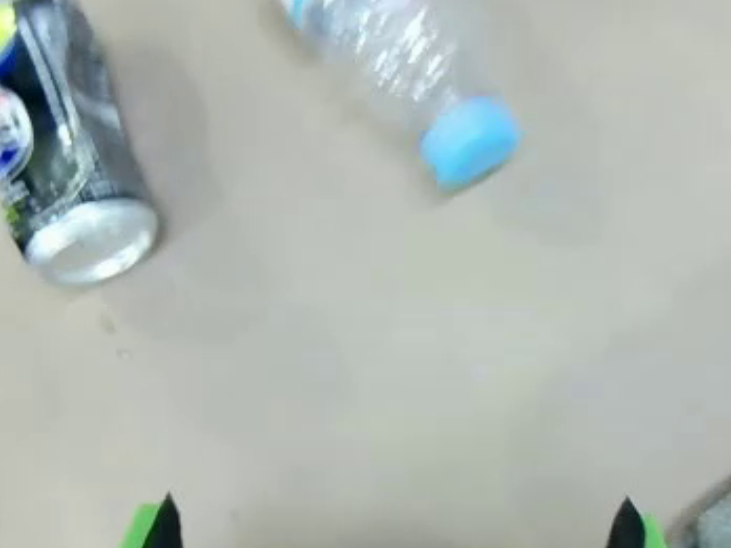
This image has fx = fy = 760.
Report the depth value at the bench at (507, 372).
Roughly 273 millimetres.

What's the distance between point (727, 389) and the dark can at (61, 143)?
Roughly 267 millimetres.

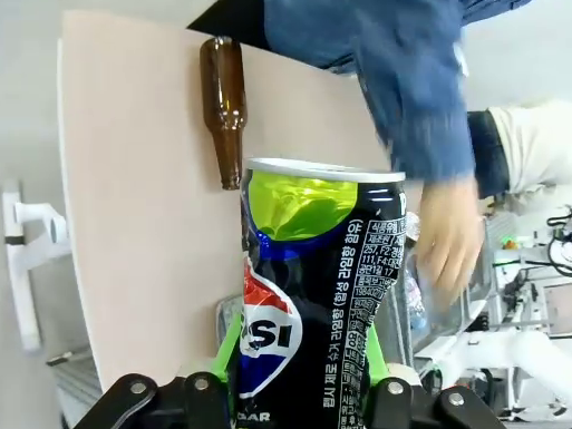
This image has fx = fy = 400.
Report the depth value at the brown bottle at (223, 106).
Roughly 497 millimetres.

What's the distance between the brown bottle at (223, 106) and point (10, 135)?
Roughly 910 millimetres.

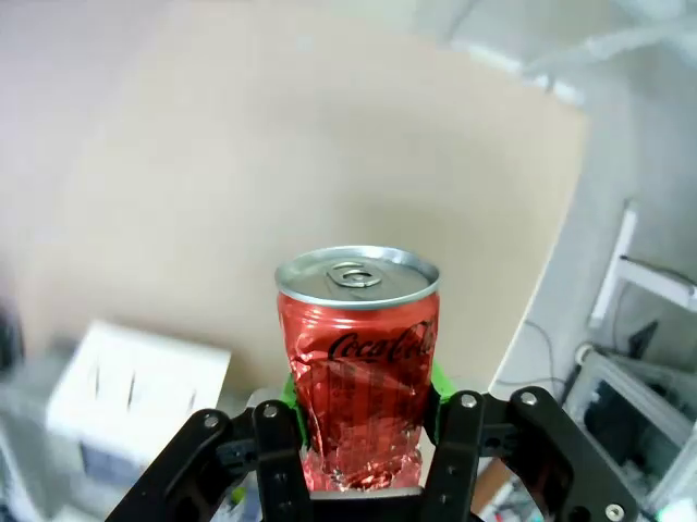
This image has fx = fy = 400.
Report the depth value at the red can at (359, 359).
Roughly 105 millimetres.

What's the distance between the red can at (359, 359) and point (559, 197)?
Roughly 254 millimetres.

